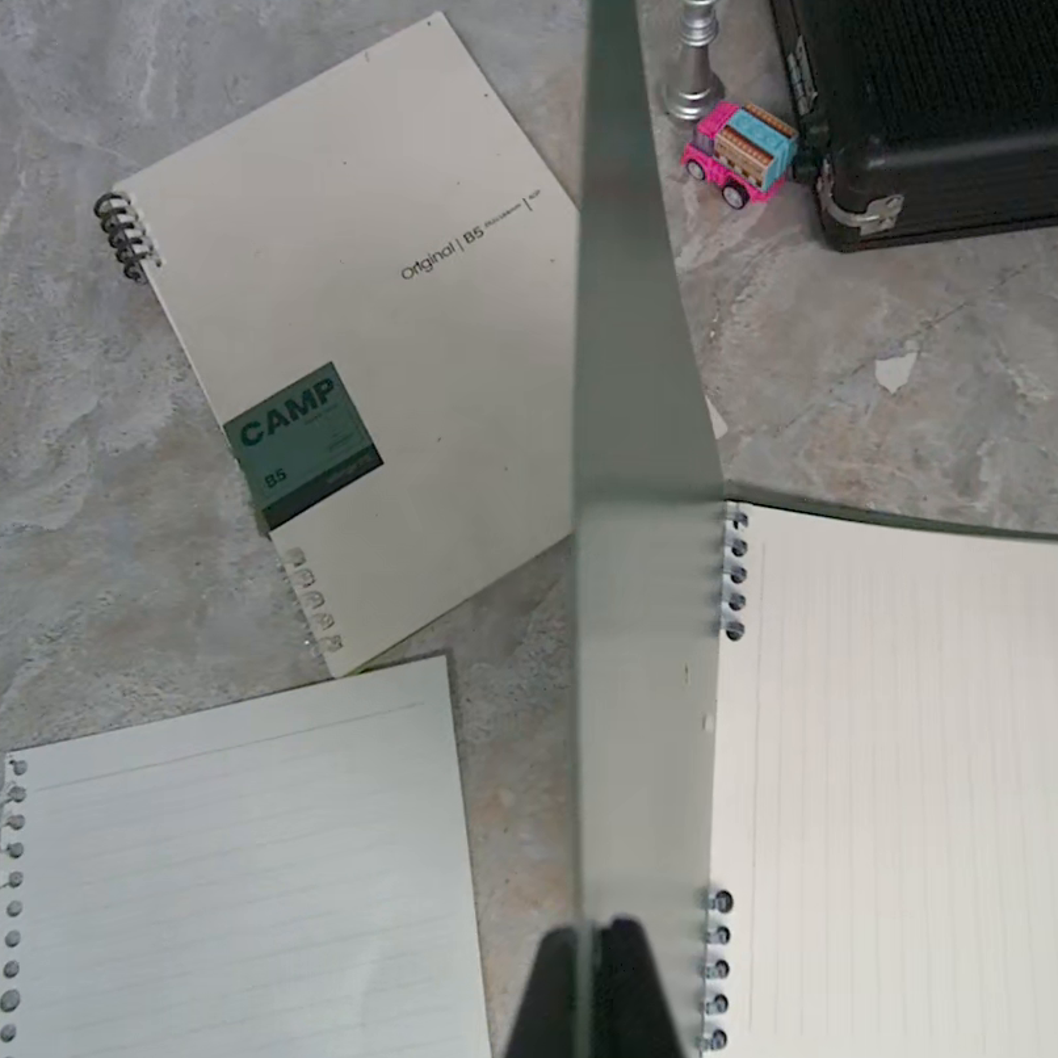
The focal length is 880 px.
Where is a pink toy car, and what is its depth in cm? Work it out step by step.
Position in the image: (743, 145)
Opposite edges: (704, 118), (778, 183)
Size in the image = √((778 − 704)² + (183 − 118)²) = 98 px
True size ≈ 4.4 cm
Depth = focal length × true size / size in the image = 880 × 4.4 / 98 = 39.5 cm
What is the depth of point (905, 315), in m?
0.390
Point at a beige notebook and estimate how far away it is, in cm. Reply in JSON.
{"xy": [349, 248], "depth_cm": 42.1}
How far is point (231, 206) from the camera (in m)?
0.435
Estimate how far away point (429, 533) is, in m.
0.370
